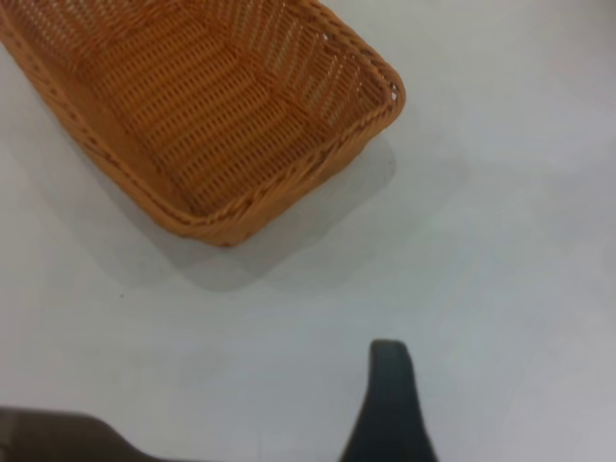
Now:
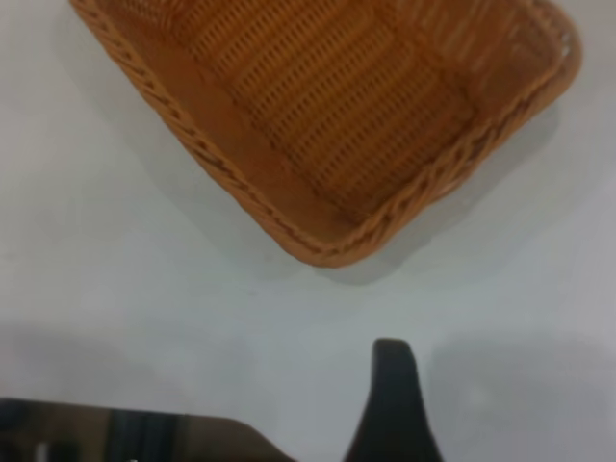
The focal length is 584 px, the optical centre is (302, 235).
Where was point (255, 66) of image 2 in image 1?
[149, 106]
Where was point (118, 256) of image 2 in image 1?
out of view
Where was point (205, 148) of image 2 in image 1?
[95, 143]
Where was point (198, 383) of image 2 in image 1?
[58, 381]
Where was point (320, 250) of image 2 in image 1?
[190, 223]
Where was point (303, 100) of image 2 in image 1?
[189, 134]
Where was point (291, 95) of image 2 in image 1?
[179, 130]
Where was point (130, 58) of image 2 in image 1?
[36, 70]
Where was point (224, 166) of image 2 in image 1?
[111, 158]
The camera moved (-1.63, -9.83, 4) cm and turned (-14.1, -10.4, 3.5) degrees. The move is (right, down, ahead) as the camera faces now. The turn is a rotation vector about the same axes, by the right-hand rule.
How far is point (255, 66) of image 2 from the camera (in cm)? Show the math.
Same point in image 1: (149, 106)
Lens distortion: small
With the camera's turn undone = (149, 106) rotated by (14.1, 10.4, -3.5) degrees = (238, -43)
Shift in y = -43 - 66 = -109 px
Pixels from centre = -43 - 235 = -278 px
Depth = (focal length * move down - pixels from centre * move ahead) / shift = (584 * (-9.83) - (-278) * 4) / (-109) = (-5740.72 - (-1112)) / (-109) = -4628.72 / (-109) = 42.5 cm
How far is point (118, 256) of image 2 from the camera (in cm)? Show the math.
Same point in image 1: out of view, so can't triangulate
Depth by eye ≈ 43.0 cm
